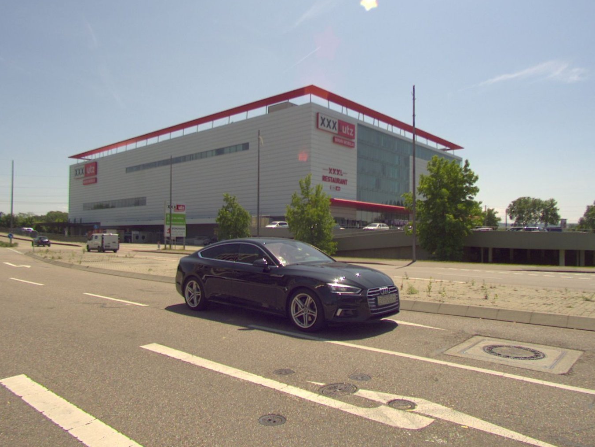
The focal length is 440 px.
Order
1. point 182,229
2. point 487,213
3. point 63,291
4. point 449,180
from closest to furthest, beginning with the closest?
point 63,291
point 487,213
point 449,180
point 182,229

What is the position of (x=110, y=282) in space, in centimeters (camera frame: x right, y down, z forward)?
(-608, 186, 1402)

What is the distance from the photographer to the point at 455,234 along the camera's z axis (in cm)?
3272

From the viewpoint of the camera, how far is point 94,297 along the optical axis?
408 inches

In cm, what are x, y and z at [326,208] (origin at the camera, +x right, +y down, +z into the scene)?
(276, -137, 4277)

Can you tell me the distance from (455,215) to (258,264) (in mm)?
29169

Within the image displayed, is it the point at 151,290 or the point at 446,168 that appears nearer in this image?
the point at 151,290

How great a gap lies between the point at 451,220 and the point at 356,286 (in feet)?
87.0

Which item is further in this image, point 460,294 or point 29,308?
point 460,294

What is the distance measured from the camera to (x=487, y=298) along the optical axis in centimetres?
901

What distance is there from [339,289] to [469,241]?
3136 cm

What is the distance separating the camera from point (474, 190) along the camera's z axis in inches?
1259

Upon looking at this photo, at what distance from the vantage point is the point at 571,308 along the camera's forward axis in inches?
297

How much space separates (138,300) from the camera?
9819 millimetres

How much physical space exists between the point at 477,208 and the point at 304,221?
1525 cm

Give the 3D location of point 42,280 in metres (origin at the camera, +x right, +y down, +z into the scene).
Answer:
(-8.66, 1.89, 14.61)

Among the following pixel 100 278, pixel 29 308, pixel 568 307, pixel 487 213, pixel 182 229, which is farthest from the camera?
pixel 182 229

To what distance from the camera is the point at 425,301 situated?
8.41 metres

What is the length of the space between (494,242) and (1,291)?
32.0m

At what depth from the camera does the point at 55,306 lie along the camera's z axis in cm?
903

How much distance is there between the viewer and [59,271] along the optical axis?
729 inches

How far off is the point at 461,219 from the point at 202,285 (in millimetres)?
27761

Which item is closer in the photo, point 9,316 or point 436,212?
point 9,316
